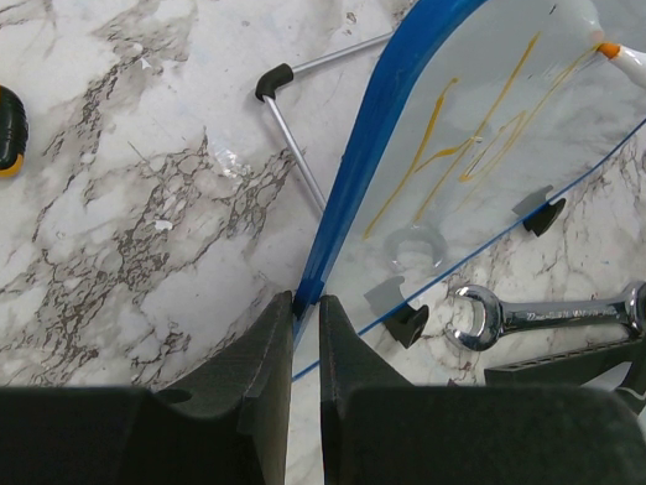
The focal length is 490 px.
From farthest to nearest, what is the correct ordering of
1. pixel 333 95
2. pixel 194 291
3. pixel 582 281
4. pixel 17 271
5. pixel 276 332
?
pixel 582 281
pixel 333 95
pixel 194 291
pixel 17 271
pixel 276 332

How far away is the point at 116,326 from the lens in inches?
8.91

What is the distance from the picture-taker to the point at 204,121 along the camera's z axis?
261 millimetres

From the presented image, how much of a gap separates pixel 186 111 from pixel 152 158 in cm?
3.2

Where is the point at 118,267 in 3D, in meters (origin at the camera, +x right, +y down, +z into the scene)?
(-0.097, 0.012, 0.231)

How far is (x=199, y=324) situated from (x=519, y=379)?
0.639ft

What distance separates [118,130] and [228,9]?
0.325 feet

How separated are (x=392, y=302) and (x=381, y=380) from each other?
0.640ft

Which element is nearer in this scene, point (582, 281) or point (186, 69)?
point (186, 69)

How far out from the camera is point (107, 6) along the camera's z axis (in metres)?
0.250

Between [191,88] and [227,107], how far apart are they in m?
0.021

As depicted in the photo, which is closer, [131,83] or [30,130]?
[30,130]

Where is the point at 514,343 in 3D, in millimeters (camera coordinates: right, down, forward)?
(130, 69, 327)

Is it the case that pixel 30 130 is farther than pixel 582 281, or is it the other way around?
pixel 582 281

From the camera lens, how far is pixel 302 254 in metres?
0.272

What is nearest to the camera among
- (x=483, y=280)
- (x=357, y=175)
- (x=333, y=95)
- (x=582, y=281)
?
(x=357, y=175)

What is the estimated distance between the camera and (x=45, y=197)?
0.730 feet

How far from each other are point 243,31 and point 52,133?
0.119m

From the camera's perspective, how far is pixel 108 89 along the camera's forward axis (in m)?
0.243

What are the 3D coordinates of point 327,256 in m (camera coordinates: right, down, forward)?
(0.001, 0.003, 0.116)

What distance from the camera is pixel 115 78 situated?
0.804ft

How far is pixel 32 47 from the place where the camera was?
23.1 centimetres

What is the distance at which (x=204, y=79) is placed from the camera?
10.45 inches
